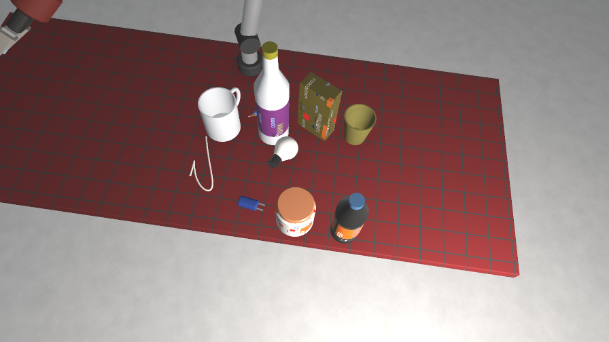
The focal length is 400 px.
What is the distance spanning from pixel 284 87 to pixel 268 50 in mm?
105

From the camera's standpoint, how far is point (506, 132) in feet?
5.873

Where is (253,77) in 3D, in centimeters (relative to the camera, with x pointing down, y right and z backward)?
(-25.9, -14.1, -109.0)

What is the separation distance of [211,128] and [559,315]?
1402 millimetres

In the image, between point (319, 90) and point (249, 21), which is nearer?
point (319, 90)

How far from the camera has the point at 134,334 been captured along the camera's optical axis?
1.352m

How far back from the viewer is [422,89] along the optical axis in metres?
1.097

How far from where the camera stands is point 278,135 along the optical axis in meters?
0.959

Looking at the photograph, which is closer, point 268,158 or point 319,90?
point 319,90

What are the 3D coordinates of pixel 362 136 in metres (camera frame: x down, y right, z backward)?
(-0.085, 0.140, -0.956)

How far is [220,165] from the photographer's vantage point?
965mm

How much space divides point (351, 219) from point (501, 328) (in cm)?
100.6

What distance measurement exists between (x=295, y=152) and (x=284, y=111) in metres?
0.110

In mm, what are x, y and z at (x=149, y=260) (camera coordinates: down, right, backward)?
(333, -574, -1464)

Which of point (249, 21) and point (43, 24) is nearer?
point (249, 21)

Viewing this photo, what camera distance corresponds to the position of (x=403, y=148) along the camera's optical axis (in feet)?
3.310

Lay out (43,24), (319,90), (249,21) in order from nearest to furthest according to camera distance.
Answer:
1. (319,90)
2. (249,21)
3. (43,24)

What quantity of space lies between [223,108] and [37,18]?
0.420 meters

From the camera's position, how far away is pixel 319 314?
55.41 inches

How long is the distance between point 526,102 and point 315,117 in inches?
54.90

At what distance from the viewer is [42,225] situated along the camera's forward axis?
150.5 cm

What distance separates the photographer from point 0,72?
1.059 meters

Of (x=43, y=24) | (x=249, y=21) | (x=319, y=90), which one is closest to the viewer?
(x=319, y=90)
